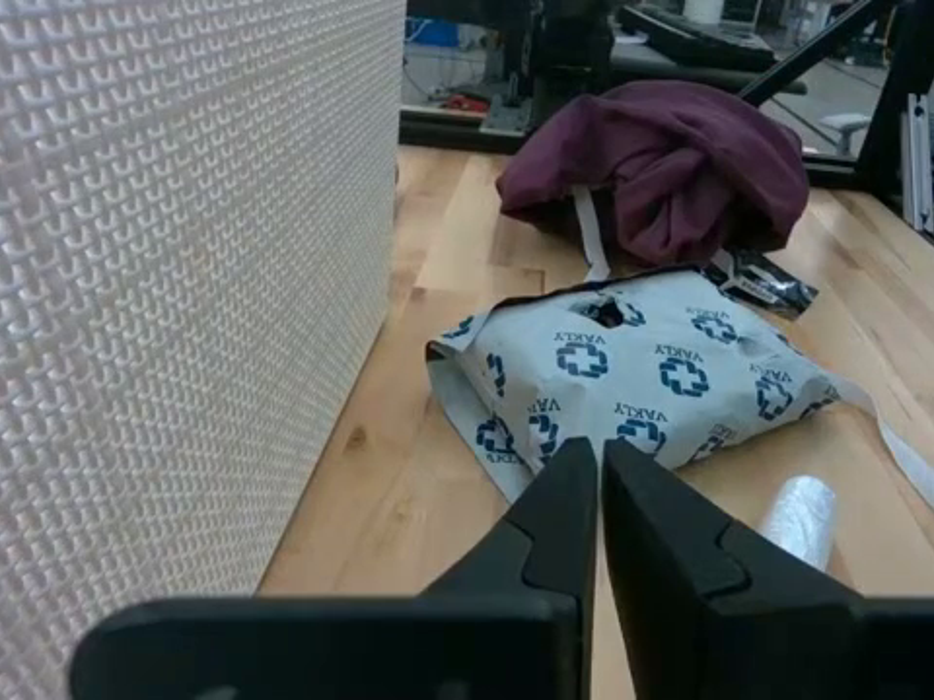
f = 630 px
Loading items starting from the right side of the image, is the grey-green packet at 633,380 loaded after or before the short white cylinder at 800,524?
=> after
Coming at the grey-green packet at 633,380 from the side opposite the short white cylinder at 800,524: is that the left or right in the camera image?
=> left
